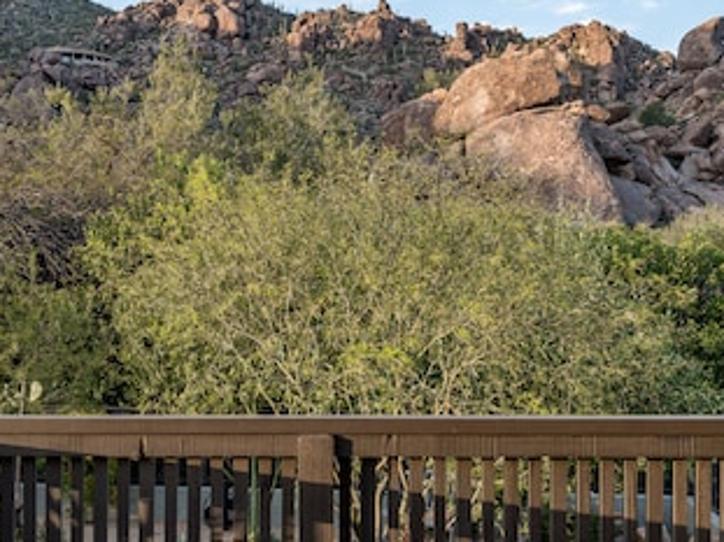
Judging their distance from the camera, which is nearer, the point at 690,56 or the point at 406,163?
the point at 406,163

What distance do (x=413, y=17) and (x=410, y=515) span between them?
34.8 metres

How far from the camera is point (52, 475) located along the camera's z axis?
4068 millimetres

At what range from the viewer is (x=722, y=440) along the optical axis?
13.3ft

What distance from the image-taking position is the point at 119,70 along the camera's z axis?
30.6 m

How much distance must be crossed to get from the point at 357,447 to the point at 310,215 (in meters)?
5.25

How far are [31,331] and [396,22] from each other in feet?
92.9

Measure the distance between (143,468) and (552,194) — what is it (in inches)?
695

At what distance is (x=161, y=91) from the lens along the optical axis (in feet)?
56.3

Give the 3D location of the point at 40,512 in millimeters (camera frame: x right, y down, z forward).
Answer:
(-2496, 1881, 8613)

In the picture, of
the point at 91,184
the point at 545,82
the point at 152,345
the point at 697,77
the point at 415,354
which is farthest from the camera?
the point at 697,77

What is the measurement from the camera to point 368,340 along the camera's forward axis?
859 centimetres

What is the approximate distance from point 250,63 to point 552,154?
13.7 m

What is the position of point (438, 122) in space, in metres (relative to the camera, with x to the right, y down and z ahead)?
(1.64, -3.22, 25.01)

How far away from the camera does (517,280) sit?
8.69 meters

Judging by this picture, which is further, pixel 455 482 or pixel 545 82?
pixel 545 82

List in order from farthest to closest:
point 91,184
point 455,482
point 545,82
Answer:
point 545,82 → point 91,184 → point 455,482

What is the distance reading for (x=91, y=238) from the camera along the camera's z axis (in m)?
11.0

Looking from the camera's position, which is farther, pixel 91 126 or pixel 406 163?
pixel 91 126

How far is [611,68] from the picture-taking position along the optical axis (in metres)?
32.2

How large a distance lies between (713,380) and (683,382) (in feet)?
9.25

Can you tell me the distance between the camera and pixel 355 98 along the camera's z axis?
3169 centimetres

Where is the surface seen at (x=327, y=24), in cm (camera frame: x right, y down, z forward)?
(-111, -765, 3564)
